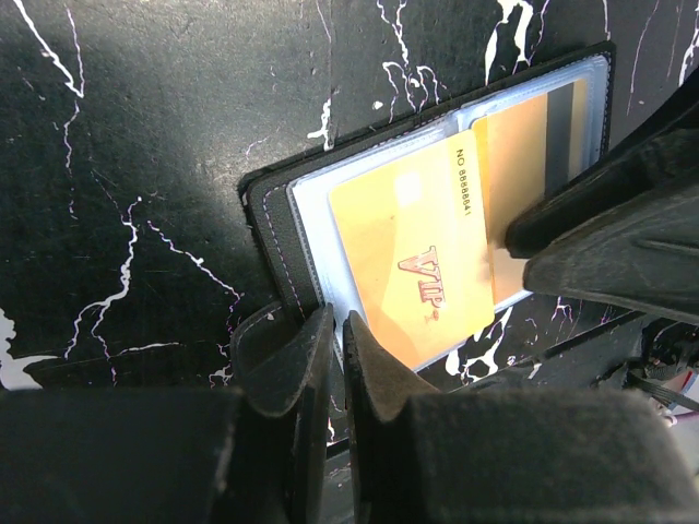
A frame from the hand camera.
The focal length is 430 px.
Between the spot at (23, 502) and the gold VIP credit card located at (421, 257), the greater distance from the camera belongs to the gold VIP credit card located at (421, 257).
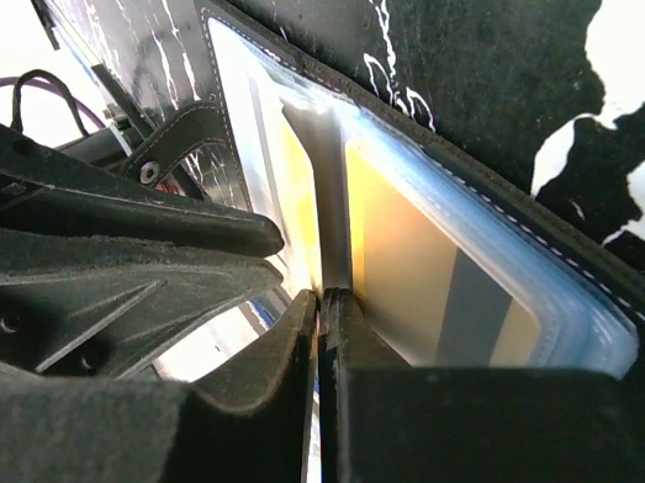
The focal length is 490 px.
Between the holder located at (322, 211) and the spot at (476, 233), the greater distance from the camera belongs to the holder located at (322, 211).
